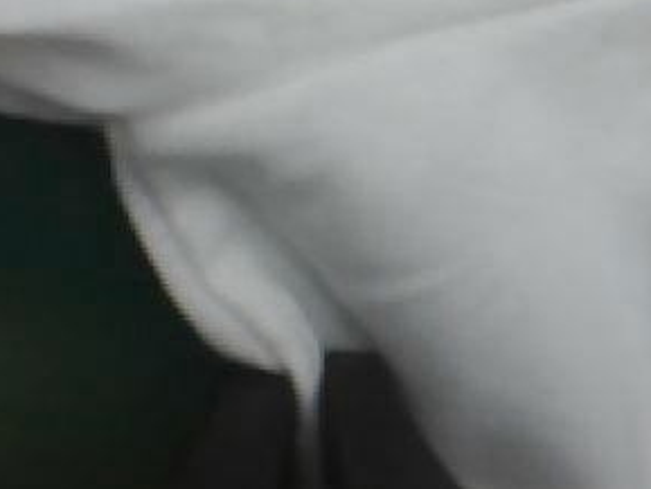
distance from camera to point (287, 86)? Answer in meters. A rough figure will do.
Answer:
Point (287, 86) sits about 0.11 m away.
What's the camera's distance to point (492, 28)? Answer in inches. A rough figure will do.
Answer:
The depth is 5 in.
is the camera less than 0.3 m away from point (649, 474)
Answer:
Yep.
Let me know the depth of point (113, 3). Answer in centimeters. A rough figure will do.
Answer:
10 cm.
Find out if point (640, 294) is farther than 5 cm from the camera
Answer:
Yep.
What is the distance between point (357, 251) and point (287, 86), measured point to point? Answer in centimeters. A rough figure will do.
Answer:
Somewhere around 2 cm.
